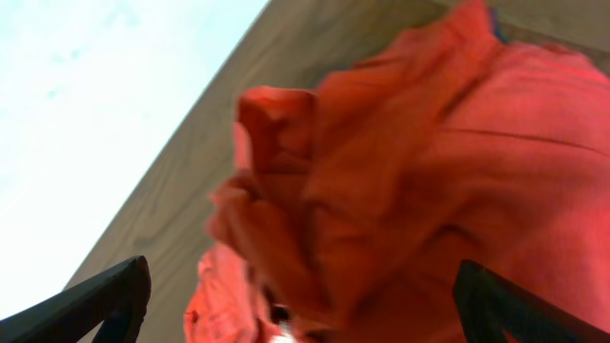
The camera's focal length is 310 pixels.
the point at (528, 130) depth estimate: 0.111 meters
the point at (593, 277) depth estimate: 0.095 meters
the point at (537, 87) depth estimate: 0.119 meters
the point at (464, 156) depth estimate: 0.113 meters
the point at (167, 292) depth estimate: 0.323 meters
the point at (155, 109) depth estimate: 0.368 meters
